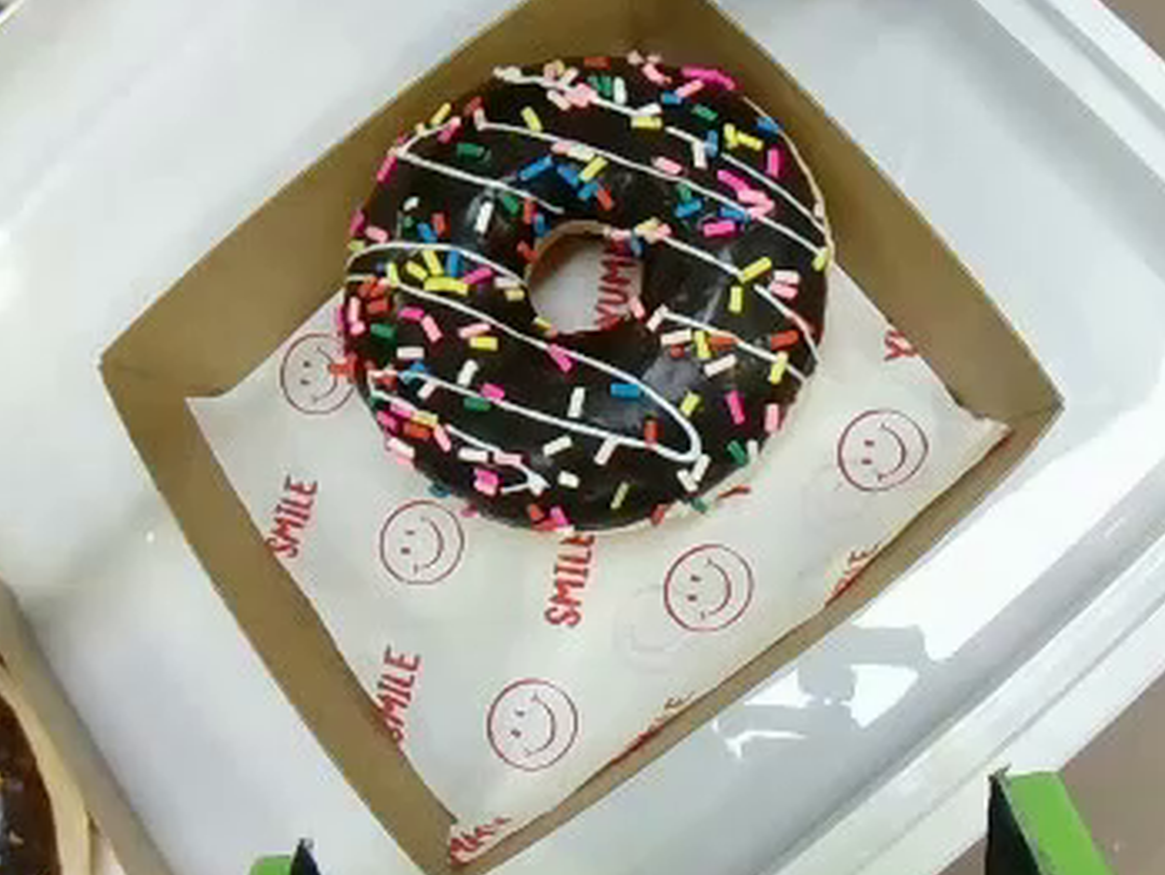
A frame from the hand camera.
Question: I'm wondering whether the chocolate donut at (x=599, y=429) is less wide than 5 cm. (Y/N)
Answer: N

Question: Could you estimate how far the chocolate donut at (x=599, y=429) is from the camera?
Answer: It's about 0.207 m away.

